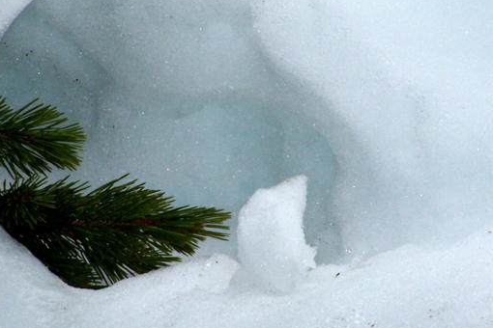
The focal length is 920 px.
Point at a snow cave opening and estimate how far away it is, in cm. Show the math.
Position in the image: (165, 91)
Edges: (29, 4), (331, 192)
Span in the image = sqrt((331 - 29)^2 + (192 - 4)^2) = 356 px
True span: about 42.0 cm
Depth = focal length * true span / span in the image = 920 * 42.0 / 356 = 108.5 cm
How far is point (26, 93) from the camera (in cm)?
109.8
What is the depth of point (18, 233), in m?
0.839
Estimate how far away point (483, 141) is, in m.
0.820
